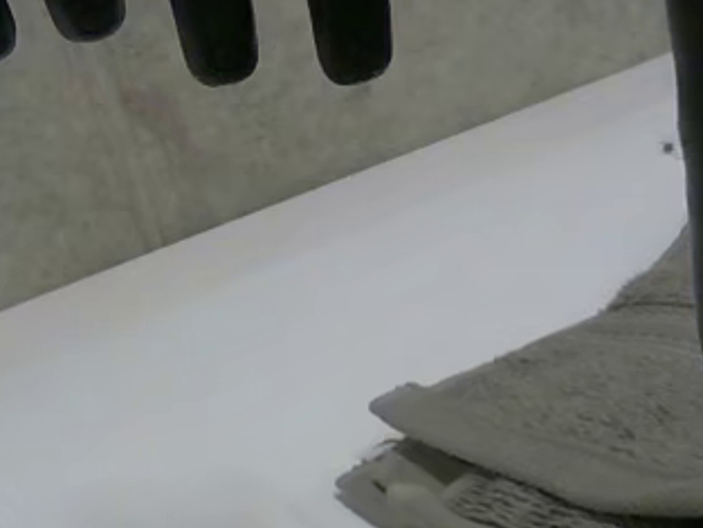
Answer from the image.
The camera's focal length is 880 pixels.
What's the depth of the surface at (97, 405) in this frame? Use mm.
Answer: 406 millimeters
Tell me the depth offset from the surface at (338, 457) to the surface at (10, 297). Use mm.
Answer: 352 millimeters
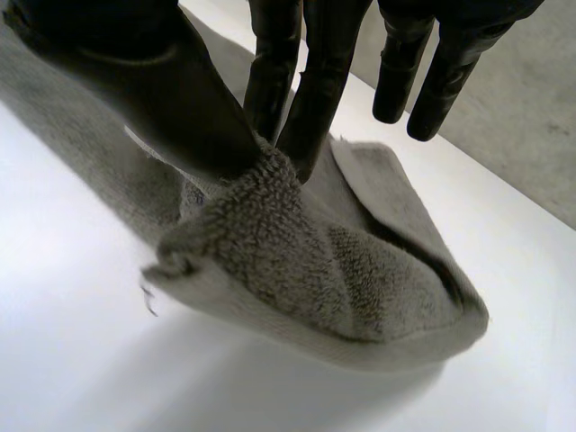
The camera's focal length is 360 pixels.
What's the depth of the surface at (538, 166) in this frame? Use mm.
Answer: 580 millimeters
Tell me the depth offset from the surface at (532, 255) to the surface at (380, 23). Use mm.
Answer: 227 millimeters
